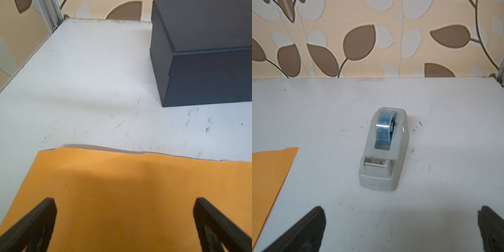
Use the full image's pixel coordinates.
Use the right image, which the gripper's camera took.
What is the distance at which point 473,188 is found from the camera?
0.192 m

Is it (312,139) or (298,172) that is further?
(312,139)

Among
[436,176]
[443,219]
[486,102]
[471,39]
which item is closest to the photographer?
[443,219]

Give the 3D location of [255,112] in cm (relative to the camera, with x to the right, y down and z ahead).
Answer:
(-26.3, -2.7, 38.5)

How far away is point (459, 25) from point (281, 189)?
1.669ft

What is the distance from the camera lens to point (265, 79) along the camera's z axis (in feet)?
1.693

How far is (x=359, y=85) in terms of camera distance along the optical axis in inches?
17.26

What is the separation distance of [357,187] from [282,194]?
0.320 feet

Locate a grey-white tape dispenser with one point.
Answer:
[382,150]

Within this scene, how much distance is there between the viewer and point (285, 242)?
7.1 centimetres

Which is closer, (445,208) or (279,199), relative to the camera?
(445,208)

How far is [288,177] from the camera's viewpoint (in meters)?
0.246

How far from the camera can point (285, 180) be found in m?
0.242

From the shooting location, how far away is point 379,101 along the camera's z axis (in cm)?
36.9

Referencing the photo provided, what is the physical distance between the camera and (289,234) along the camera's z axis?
76 millimetres

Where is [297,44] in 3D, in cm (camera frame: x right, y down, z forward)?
(-22.2, -21.6, 48.1)

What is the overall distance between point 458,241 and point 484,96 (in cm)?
31.7

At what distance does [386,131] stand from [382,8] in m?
0.342
